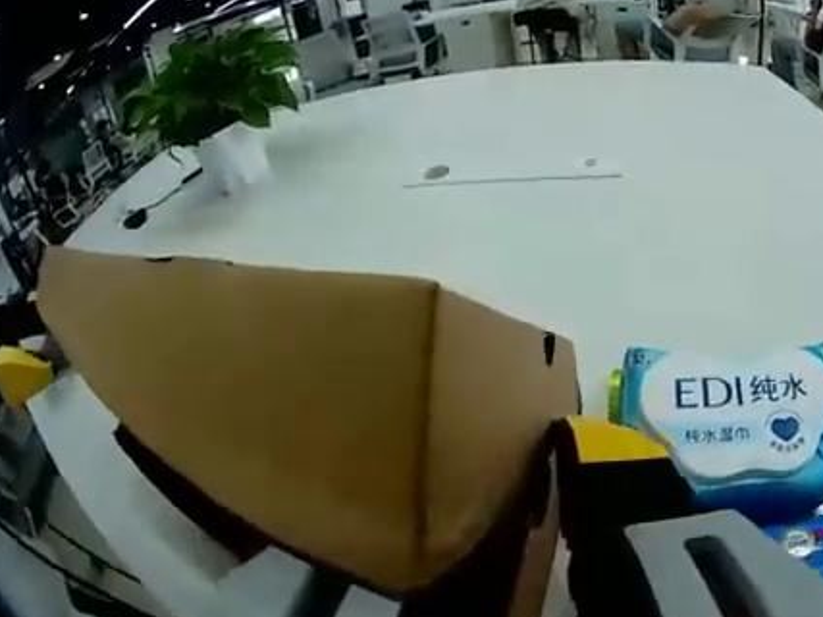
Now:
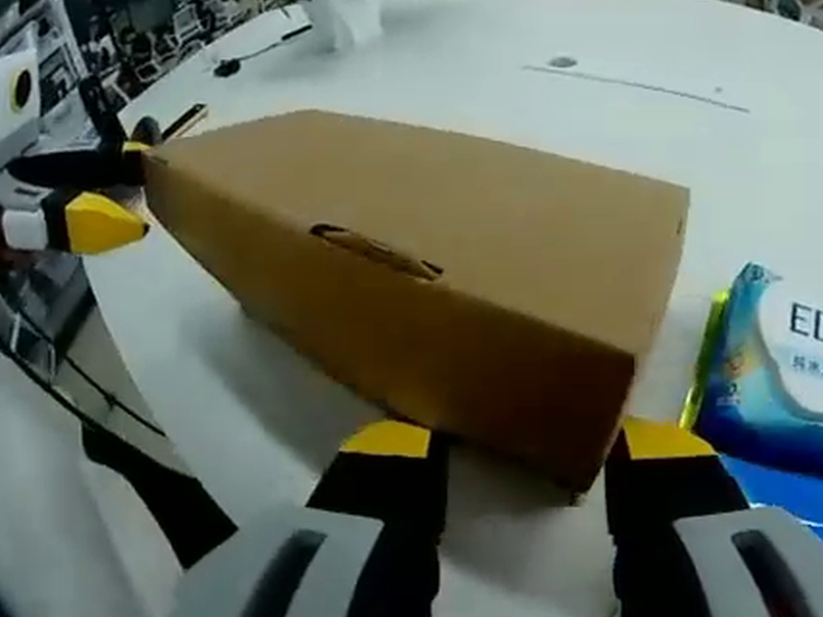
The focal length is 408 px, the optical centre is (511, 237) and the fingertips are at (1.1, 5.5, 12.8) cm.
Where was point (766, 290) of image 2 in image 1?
[647, 372]
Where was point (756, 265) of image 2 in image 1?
[637, 347]
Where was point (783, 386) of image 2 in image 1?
[681, 461]
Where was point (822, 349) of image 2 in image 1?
[715, 415]
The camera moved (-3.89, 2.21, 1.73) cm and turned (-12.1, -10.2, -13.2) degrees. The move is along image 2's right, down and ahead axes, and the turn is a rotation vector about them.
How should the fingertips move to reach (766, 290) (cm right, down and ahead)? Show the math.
Match in image 1: (647, 372)
Lens distortion: too large to triangulate
Estimated depth ≈ 18.1 cm
Right of the camera ≈ 13.2 cm
Down from the camera ≈ 2.7 cm
Offset = (right, down, depth) - fingertips = (13.2, 2.7, 18.1) - (1.1, 5.5, 12.8) = (12.1, -2.8, 5.3) cm
Between the fingers? no
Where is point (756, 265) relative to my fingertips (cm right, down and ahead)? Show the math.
Match in image 1: (637, 347)
Lens distortion: too large to triangulate
Estimated depth ≈ 20.5 cm
Right of the camera ≈ 14.1 cm
Down from the camera ≈ 1.6 cm
Offset = (right, down, depth) - fingertips = (14.1, 1.6, 20.5) - (1.1, 5.5, 12.8) = (13.0, -3.9, 7.7) cm
Between the fingers? no
